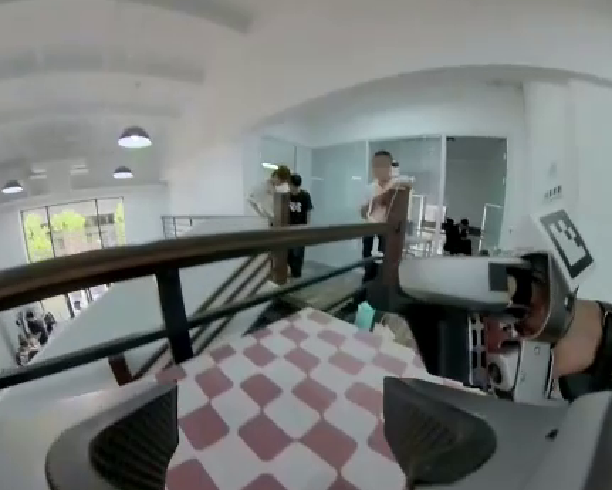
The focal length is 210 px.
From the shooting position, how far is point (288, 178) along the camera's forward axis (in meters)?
3.066

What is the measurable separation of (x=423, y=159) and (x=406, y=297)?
12.957 ft

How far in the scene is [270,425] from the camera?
290 mm

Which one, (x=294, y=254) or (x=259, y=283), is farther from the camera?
(x=294, y=254)

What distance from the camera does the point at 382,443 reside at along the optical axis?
262 mm

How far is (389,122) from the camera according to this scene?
3.184 m

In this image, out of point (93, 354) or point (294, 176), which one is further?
point (294, 176)

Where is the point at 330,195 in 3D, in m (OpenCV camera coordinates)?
(0.506, -1.043, 4.528)

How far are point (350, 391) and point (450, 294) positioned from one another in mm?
385

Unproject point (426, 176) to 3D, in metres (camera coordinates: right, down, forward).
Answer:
(1.952, -1.142, 3.307)

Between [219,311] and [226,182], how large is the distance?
3.435m

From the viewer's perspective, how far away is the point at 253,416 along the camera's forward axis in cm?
30.3

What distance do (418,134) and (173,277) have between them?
3982mm

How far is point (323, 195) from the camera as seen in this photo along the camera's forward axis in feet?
15.215

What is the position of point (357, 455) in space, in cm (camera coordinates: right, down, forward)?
(9.2, 32.7, 24.2)

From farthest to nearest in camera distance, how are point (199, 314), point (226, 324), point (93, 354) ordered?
point (226, 324), point (199, 314), point (93, 354)

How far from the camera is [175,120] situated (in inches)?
173.08

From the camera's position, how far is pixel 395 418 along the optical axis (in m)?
0.067

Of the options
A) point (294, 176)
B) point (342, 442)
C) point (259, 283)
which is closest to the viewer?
point (342, 442)

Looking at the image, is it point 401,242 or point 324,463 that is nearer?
point 324,463

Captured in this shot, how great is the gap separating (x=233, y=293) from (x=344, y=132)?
339.5cm

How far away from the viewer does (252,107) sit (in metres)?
2.671

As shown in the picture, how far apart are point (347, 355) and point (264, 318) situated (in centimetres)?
218.8
